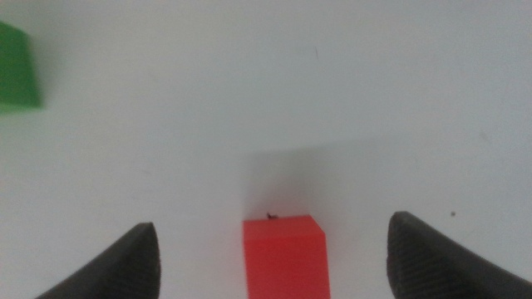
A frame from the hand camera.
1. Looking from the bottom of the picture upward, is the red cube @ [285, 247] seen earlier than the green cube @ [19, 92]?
Yes
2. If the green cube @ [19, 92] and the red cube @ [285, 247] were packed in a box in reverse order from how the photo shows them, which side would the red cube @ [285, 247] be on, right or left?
Left
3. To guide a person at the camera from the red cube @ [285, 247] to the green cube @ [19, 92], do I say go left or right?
Left
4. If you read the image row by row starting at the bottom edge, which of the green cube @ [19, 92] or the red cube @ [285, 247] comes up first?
The red cube
